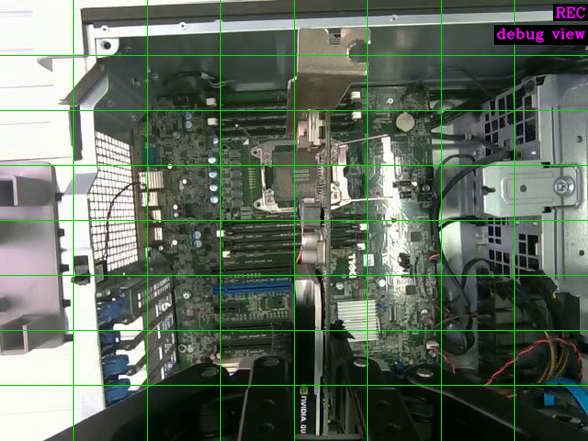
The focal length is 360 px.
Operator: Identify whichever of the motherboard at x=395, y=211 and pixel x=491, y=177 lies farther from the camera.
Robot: the motherboard at x=395, y=211
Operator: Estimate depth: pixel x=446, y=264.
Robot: 0.378 m
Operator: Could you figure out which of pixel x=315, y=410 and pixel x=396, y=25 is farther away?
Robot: pixel x=396, y=25
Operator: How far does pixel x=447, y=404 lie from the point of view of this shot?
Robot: 0.090 m
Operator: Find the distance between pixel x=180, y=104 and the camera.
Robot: 0.376 m
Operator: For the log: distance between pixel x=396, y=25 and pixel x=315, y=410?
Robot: 0.233 m
